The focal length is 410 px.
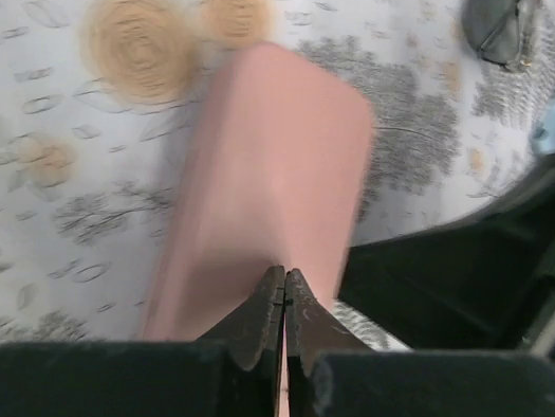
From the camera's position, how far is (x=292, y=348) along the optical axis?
79 mm

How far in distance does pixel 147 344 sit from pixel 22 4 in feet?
0.456

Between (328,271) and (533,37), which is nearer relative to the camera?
(328,271)

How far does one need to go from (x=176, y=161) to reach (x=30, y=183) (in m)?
0.049

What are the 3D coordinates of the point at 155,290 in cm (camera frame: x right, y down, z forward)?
(-4.6, 3.1, 15.6)

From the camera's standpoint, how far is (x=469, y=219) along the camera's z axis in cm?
17.1

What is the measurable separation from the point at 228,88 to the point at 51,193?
0.068 metres

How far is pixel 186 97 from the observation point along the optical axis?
0.525 feet

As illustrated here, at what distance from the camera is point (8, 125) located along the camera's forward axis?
0.130 metres

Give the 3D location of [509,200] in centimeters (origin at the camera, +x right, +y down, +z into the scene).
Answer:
(9.4, -0.3, 16.4)

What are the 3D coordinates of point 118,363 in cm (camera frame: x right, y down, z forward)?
(-1.3, 1.3, 3.3)

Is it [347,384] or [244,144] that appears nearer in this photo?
[347,384]

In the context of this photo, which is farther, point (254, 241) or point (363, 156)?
point (363, 156)

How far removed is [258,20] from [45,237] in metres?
0.117

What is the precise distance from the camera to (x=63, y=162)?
13.9 centimetres

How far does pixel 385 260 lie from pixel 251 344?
0.109m

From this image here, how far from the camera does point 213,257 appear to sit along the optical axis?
0.139m

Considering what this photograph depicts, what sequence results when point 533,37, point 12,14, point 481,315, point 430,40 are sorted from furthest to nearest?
point 533,37, point 430,40, point 481,315, point 12,14

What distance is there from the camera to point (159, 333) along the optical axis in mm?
141

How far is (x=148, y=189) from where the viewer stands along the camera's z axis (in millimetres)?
155

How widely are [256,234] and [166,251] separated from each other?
0.124ft

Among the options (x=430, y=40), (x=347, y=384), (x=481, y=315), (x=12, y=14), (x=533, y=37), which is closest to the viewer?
(x=347, y=384)

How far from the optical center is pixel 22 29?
13.1 centimetres
